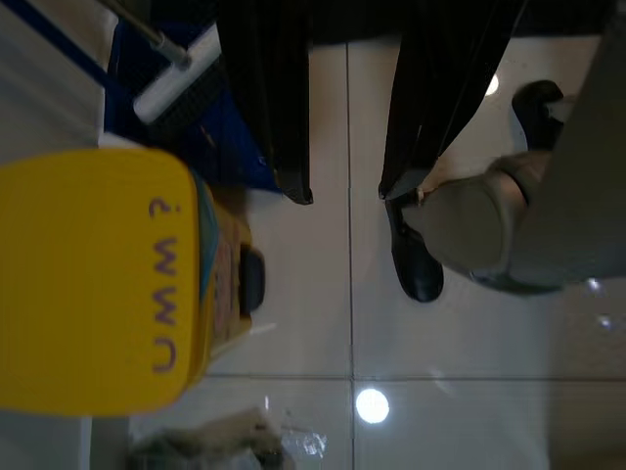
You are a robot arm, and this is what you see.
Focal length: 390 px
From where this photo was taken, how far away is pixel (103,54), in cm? 64.5
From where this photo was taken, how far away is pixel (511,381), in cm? 61.1
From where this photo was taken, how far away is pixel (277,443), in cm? 64.0
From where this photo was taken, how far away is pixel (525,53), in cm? 64.9
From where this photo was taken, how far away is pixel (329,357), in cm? 64.8
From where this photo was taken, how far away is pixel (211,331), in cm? 37.2
